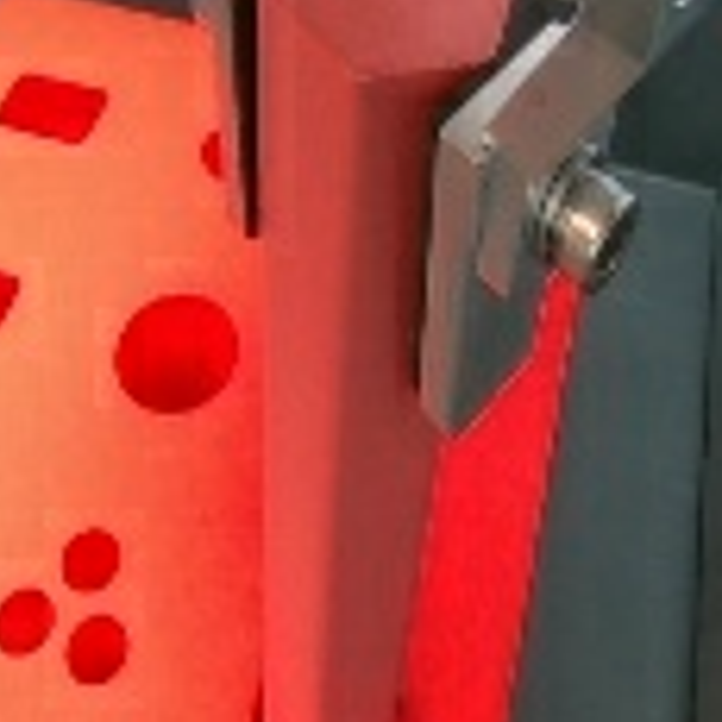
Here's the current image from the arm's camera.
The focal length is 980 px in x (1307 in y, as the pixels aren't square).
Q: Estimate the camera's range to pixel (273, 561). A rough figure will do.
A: 0.19 m.
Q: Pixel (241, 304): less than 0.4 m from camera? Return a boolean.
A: True
